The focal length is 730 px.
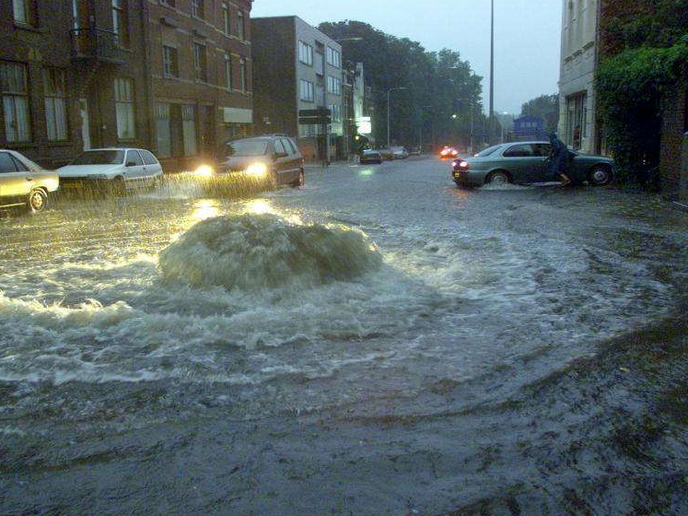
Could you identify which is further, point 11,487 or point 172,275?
point 172,275

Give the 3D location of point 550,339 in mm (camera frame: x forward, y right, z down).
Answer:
(5603, 1588, 627)

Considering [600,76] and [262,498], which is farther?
[600,76]

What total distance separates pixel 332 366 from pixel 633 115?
56.4 ft

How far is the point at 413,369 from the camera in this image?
495 centimetres

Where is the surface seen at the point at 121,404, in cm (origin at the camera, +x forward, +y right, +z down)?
(442, -133, 87)

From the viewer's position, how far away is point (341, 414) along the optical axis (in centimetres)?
418

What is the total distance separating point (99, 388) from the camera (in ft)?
15.4

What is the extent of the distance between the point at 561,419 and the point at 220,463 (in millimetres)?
1864

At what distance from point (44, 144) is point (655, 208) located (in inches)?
725

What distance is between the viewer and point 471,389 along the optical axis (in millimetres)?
4544

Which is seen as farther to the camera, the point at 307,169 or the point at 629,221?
the point at 307,169

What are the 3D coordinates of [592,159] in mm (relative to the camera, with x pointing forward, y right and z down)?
(21542, 7355, -2902)

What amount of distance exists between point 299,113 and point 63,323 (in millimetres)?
45959

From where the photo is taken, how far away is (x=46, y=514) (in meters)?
3.14

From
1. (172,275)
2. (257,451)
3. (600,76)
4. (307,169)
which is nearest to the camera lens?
(257,451)

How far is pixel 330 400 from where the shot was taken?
174 inches

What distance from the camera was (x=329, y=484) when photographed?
3.34m

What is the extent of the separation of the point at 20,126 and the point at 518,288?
19974mm

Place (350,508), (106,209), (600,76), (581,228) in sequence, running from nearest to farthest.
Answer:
1. (350,508)
2. (581,228)
3. (106,209)
4. (600,76)

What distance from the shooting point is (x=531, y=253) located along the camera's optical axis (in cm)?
969

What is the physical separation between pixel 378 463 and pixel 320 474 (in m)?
0.30

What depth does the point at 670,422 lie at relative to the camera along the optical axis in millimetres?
3988
